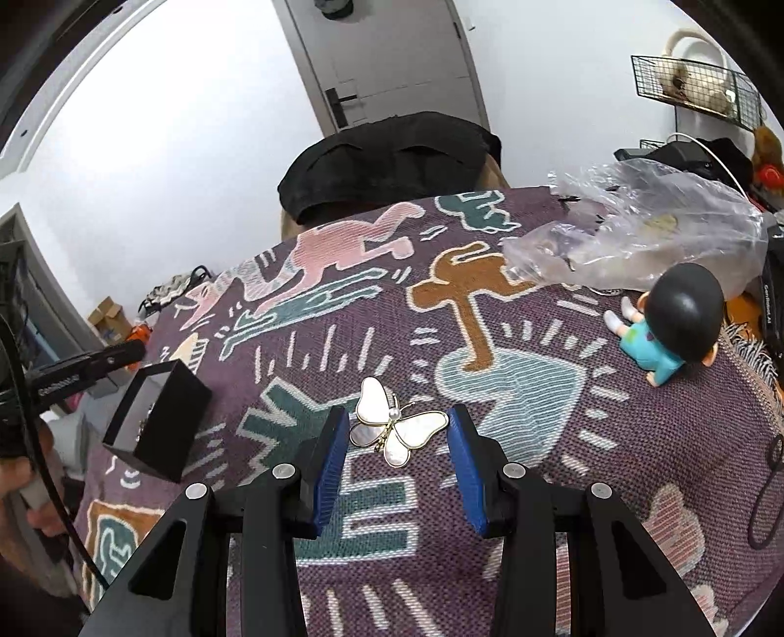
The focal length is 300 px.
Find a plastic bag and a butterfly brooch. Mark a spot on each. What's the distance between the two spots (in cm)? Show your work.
Plastic bag: pixel (641, 217), depth ≈ 20.2 cm
Butterfly brooch: pixel (382, 425), depth ≈ 12.8 cm
Difference across the image ≈ 28.7 cm
Depth difference = 20.2 − 12.8 = 7.4 cm
Total distance = √(difference across the image² + depth difference²) = √(28.7² + 7.4²) = 29.6 cm
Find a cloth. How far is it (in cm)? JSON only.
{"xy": [404, 295], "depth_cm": 31.5}
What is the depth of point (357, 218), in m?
0.435
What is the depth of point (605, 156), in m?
0.637
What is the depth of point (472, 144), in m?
0.523
